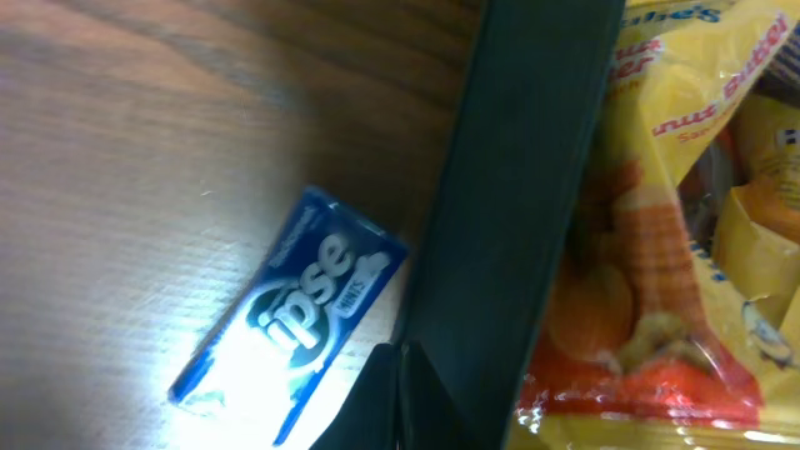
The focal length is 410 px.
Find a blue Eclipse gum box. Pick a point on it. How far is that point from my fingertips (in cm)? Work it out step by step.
Where the fingertips would meet: pixel (395, 372), depth ≈ 9.5 cm
Blue Eclipse gum box: pixel (251, 375), depth ≈ 12.0 cm
Ahead = object depth - fingertip depth = 12.0 - 9.5 = 2.5 cm
Right of the fingertips ≈ -4.3 cm
Down from the fingertips ≈ 1.1 cm
Total distance = √(ahead² + right² + down²) = √(2.5² + (-4.3)² + 1.1²) = 5.1 cm
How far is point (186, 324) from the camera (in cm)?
13.9
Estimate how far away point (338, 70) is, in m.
0.141
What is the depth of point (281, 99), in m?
0.139
